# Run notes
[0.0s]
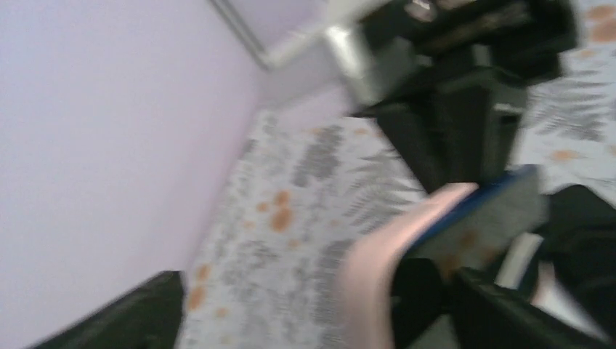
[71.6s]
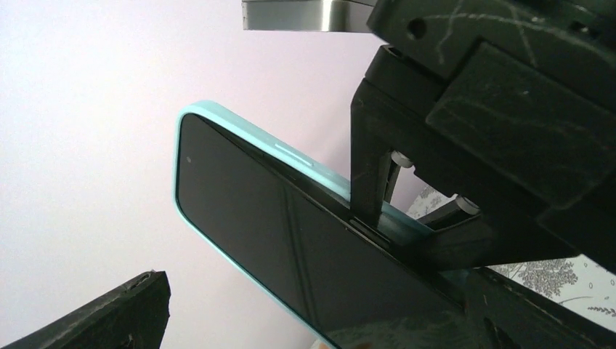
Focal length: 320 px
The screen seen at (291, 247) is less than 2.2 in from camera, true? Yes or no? No
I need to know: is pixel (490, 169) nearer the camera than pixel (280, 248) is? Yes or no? Yes
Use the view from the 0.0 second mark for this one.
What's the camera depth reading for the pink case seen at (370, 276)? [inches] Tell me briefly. 3 in from the camera.
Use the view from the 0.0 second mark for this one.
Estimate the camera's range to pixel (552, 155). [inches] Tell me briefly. The depth is 13 in.
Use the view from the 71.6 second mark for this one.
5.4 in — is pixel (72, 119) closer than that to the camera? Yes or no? No
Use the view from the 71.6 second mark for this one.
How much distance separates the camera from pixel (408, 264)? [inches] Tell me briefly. 4 in or so.
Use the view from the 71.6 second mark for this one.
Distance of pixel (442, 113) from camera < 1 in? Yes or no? No
